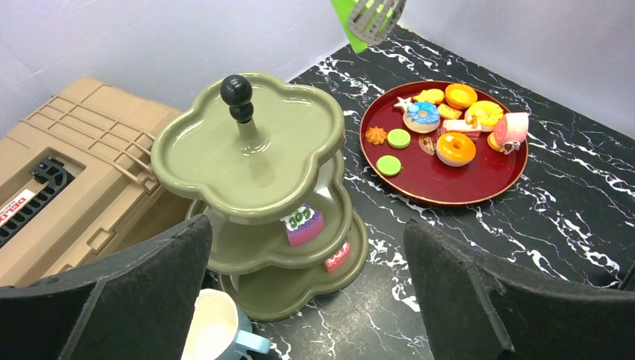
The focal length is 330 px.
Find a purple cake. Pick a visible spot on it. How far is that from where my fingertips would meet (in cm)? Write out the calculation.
Where the fingertips would meet: at (306, 221), depth ~ 14.9 cm
Purple cake: at (303, 223), depth ~ 37.6 cm
Ahead = object depth - fingertip depth = 37.6 - 14.9 = 22.7 cm
Right of the fingertips ~ -0.7 cm
Down from the fingertips ~ 2.8 cm
Total distance = sqrt(ahead**2 + right**2 + down**2) = sqrt(22.7**2 + (-0.7)**2 + 2.8**2) = 22.9 cm
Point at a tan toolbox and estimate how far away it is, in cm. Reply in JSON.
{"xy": [67, 172], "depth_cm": 38.3}
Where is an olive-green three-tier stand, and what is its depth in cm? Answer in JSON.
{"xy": [254, 150], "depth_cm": 34.1}
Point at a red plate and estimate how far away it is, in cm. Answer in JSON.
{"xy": [449, 184], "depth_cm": 57.3}
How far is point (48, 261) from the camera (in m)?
0.34
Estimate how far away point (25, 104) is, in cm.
48.9
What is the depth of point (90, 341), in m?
0.07
